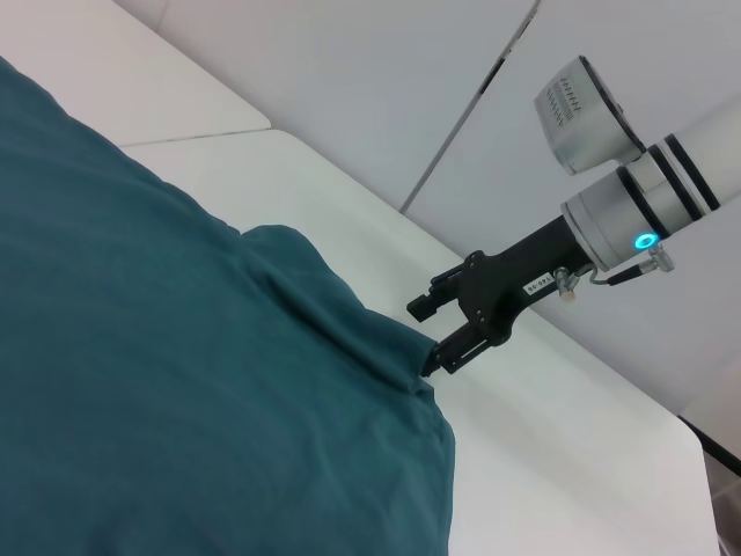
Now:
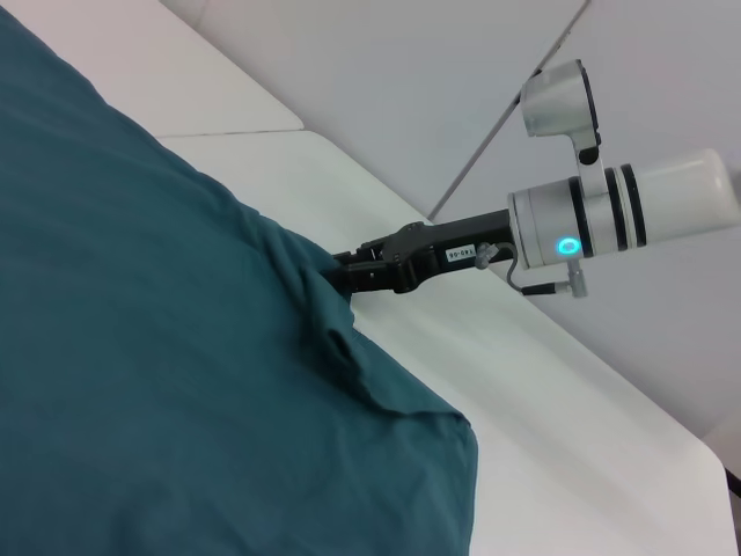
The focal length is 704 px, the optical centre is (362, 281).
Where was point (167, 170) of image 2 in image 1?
[134, 182]
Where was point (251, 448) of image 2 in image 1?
[232, 461]
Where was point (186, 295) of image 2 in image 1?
[160, 310]
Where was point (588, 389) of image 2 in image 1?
[565, 373]
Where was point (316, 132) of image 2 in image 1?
[285, 130]
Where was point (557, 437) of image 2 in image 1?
[535, 424]
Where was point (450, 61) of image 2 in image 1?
[414, 54]
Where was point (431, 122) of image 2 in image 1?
[398, 115]
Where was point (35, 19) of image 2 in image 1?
out of view
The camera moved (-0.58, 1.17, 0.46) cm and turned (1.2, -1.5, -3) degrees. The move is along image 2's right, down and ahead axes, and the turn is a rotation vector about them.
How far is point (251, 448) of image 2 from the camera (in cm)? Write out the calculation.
Match in image 1: (232, 461)
Lens distortion: small
Corrected for the turn = (232, 461) rotated by (-1.2, 1.5, 3) degrees = (241, 469)
Parallax in y = 469 - 448 = 21 px
Pixels from centre = 469 - 281 = 188 px
Depth = (focal length * move down - pixels from centre * move ahead) / parallax = (704 * 1.17 - 188 * 0.46) / 21 = (823.68 - 86.48) / 21 = 737.2 / 21 = 35.1 cm
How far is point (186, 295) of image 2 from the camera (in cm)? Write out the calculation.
Match in image 1: (160, 310)
Lens distortion: small
Corrected for the turn = (160, 310) rotated by (-1.2, 1.5, 3) degrees = (178, 314)
Parallax in y = 314 - 295 = 19 px
Pixels from centre = 314 - 281 = 33 px
Depth = (focal length * move down - pixels from centre * move ahead) / parallax = (704 * 1.17 - 33 * 0.46) / 19 = (823.68 - 15.18) / 19 = 808.5 / 19 = 42.6 cm
